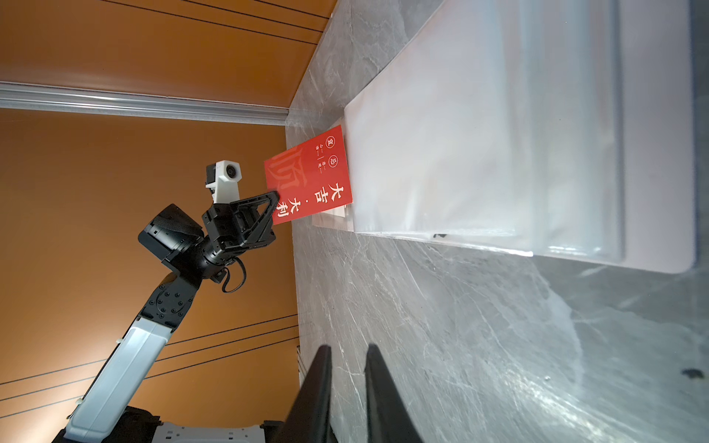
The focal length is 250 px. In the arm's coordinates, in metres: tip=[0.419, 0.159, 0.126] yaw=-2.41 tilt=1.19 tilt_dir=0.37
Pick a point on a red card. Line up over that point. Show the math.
Red card: pixel (306, 172)
Going straight down, the gripper lands at: (535, 303)
Gap right in the picture ≈ -0.256 m
Gap up in the picture ≈ 0.074 m
Picture right, in the arm's axes = (cos(yaw), sin(yaw)) = (cos(-2.41), sin(-2.41)) = (-0.744, -0.668)
Picture up, in the arm's axes = (-sin(yaw), cos(yaw)) = (0.668, -0.744)
Move = gap right × picture right + gap up × picture up = -0.256 × (-0.744, -0.668) + 0.074 × (0.668, -0.744) = (0.240, 0.116) m
Target = tip + move = (0.419, 0.159) + (0.240, 0.116) = (0.659, 0.275) m
Distance to move = √(0.240² + 0.116²) = 0.267 m
Lined up already (within 0.02 m)? 0.267 ≥ 0.02, so no
